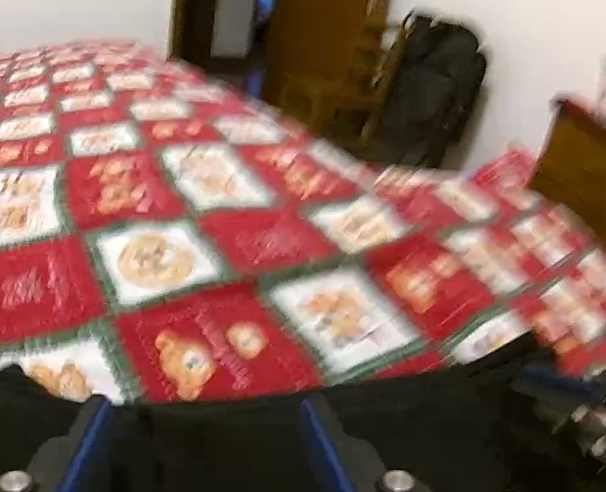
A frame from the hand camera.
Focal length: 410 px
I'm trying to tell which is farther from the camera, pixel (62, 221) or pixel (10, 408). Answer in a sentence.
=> Between pixel (62, 221) and pixel (10, 408), the more distant from the lens is pixel (62, 221).
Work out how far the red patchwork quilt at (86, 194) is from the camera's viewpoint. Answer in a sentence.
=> The depth of the red patchwork quilt at (86, 194) is 32.5 centimetres.
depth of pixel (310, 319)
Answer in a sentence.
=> The camera sees pixel (310, 319) at a depth of 26.3 centimetres.
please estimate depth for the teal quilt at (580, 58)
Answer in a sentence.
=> I don't see any teal quilt in this image.
